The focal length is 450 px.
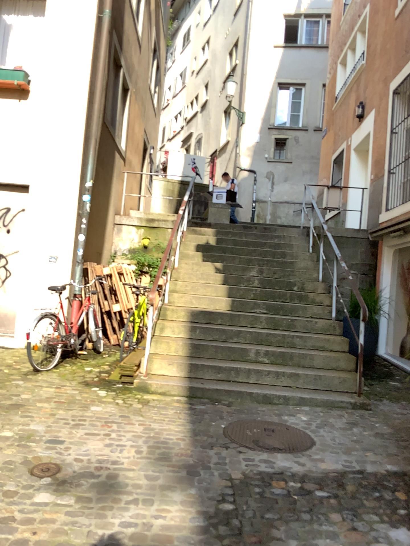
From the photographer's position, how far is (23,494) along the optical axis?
2.44 m

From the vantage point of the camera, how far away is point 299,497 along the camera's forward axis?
8.61 ft

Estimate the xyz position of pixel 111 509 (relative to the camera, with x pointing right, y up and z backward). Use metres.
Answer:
(-0.49, -1.24, -2.35)

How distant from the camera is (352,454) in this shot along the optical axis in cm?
329

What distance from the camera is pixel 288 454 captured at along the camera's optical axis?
10.6 ft

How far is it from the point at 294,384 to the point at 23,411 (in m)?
2.67

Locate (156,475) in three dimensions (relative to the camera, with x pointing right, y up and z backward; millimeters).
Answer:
(-304, -1245, -2760)

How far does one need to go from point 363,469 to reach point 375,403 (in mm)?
1841

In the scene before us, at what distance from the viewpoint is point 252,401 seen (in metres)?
4.47

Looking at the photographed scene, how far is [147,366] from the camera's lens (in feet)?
15.8

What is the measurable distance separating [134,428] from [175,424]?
0.35 m

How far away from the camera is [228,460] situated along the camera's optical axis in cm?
307

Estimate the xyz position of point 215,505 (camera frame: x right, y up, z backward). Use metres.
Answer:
(0.05, -1.28, -2.48)

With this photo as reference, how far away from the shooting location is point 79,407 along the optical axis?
3.85 metres

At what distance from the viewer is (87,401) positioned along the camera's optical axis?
4.03 m
